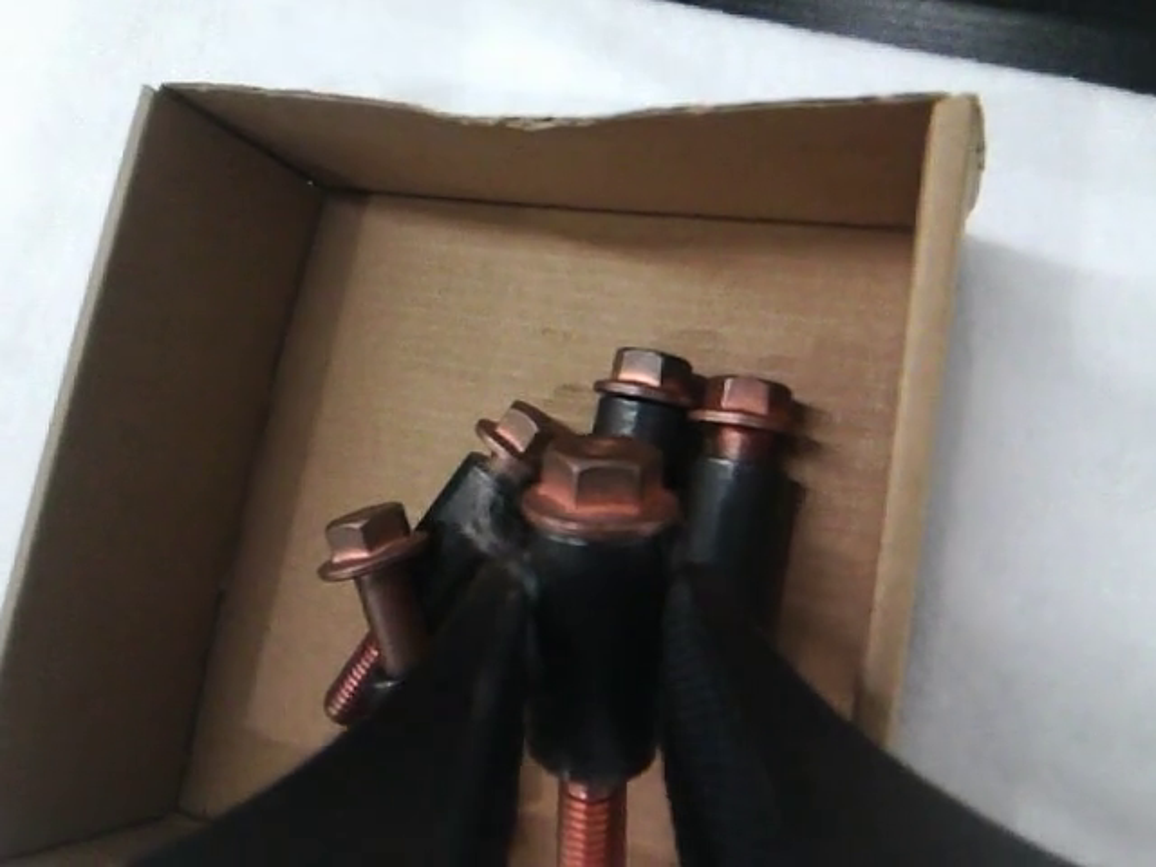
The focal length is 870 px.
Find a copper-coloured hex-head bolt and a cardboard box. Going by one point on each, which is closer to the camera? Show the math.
Copper-coloured hex-head bolt: pixel (647, 374), depth ≈ 16.5 cm
Cardboard box: pixel (335, 279), depth ≈ 21.0 cm
Depths: 16.5 < 21.0
Closer to the camera: copper-coloured hex-head bolt
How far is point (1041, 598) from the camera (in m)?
0.148
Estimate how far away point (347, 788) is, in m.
0.070
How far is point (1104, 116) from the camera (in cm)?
16.3
